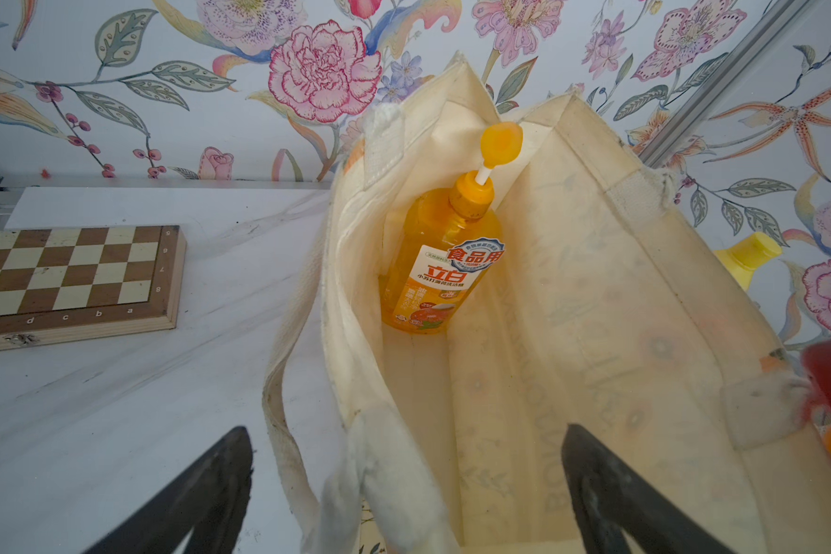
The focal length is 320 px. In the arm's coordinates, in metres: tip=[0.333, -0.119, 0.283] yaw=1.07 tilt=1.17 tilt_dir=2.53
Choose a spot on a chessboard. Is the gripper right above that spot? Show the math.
Chessboard: at (55, 285)
Going straight down, the gripper lands at: (409, 443)
Gap right in the image ≈ -0.310 m
Gap up in the image ≈ 0.168 m
Image right, in the arm's axes = (cos(yaw), sin(yaw)) = (cos(1.07), sin(1.07)) = (0.480, 0.877)
Image up, in the arm's axes = (-sin(yaw), cos(yaw)) = (-0.877, 0.480)
Move = gap right × image right + gap up × image up = -0.310 × (0.480, 0.877) + 0.168 × (-0.877, 0.480) = (-0.296, -0.191) m
Target = tip + move = (0.333, -0.119) + (-0.296, -0.191) = (0.037, -0.310) m
Distance to move = √((-0.296)² + (-0.191)²) = 0.352 m
Lined up (within 0.02 m)? 0.352 ≥ 0.02, so no
